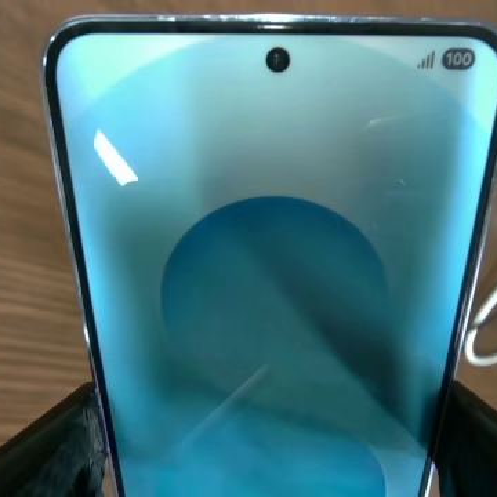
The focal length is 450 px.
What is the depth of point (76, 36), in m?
0.065
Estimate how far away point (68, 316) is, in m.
0.219
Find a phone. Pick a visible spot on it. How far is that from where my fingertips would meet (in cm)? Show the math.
Where the fingertips would meet: pixel (267, 408), depth ≈ 9.5 cm
Phone: pixel (278, 140), depth ≈ 7.0 cm
Forward = object depth − fingertip depth = 7.0 − 9.5 = -2.5 cm
Right of the fingertips ≈ 0.2 cm
Down from the fingertips ≈ -5.1 cm
Total distance = √(forward² + right² + down²) = √((-2.5)² + 0.2² + (-5.1)²) = 5.7 cm
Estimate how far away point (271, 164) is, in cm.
7.2
